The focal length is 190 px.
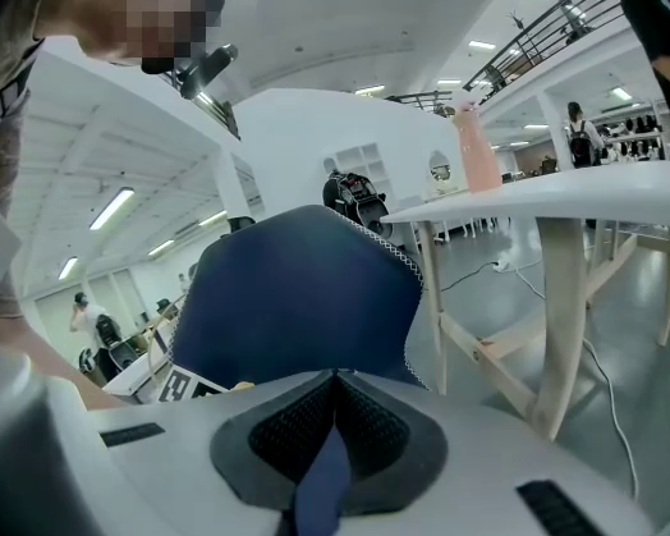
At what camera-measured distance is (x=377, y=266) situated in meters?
0.324

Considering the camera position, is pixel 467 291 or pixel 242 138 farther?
pixel 242 138

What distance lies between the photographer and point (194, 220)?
14.170 feet

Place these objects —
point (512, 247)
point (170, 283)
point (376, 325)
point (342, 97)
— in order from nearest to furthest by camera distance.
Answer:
point (376, 325) < point (512, 247) < point (342, 97) < point (170, 283)

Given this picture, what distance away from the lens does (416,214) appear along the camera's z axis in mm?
239

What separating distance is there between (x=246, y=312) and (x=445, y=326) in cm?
48.0

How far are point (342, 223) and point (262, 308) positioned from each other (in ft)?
0.689

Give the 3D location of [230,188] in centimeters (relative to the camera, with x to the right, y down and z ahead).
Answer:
(-138.6, -106.3, 231.2)

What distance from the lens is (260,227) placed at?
0.356m

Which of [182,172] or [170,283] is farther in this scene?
[170,283]

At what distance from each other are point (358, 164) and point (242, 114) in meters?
2.348

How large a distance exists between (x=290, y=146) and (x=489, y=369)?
3.594 metres

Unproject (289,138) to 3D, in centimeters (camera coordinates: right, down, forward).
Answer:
(-76.3, -217.4, 288.4)

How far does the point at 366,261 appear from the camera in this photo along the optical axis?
33.2 cm

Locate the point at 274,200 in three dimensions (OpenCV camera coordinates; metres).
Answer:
(-1.028, -1.152, 3.119)

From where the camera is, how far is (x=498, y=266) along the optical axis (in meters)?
1.504

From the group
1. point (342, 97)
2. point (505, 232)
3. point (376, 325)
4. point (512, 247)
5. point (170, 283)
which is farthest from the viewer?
point (170, 283)

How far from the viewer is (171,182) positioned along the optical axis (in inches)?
101.68

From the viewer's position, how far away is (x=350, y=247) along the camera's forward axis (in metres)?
0.341

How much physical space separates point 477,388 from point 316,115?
12.798ft

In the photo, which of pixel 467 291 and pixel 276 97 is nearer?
pixel 467 291

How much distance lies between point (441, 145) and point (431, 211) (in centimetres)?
405.4

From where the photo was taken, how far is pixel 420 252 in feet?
9.818
